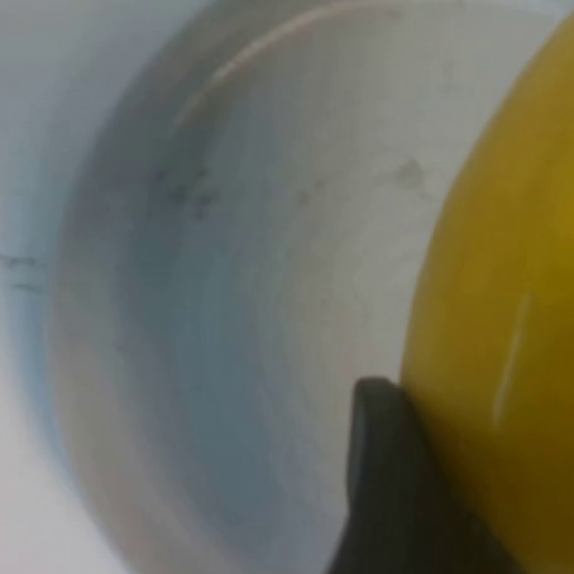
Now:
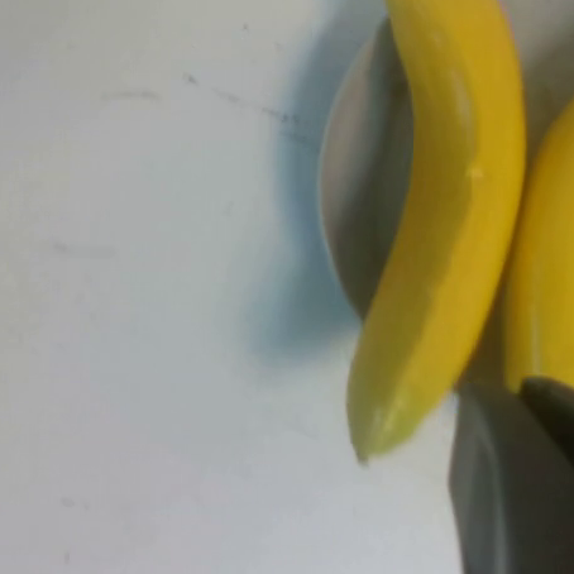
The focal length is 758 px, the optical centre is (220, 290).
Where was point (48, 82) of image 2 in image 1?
out of view
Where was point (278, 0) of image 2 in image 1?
[29, 58]
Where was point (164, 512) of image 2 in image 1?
out of view
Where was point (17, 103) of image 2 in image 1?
out of view
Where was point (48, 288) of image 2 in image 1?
out of view
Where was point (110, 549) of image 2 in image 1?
out of view
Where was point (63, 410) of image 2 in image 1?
out of view
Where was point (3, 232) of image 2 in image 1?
out of view
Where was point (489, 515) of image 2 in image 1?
on the gripper
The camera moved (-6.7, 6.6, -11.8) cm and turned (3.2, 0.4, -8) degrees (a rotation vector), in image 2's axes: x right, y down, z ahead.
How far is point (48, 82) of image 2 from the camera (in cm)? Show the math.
In image 1: out of view, so can't triangulate
Depth: about 31.9 cm
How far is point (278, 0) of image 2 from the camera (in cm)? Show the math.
In image 1: (29, 58)
Lens distortion: small
With the camera's turn undone = (29, 58) rotated by (-3.2, -0.4, 8) degrees = (57, 79)
Disparity in x = 57 - 278 = -221 px
Pixels from centre = 57 - 220 = -163 px
Depth = (focal length * move right - pixels from centre * move ahead) / disparity = (758 * (-6.7) - (-163) * (-11.8)) / (-221) = (-5078.6 - 1923.4) / (-221) = -7002 / (-221) = 31.7 cm
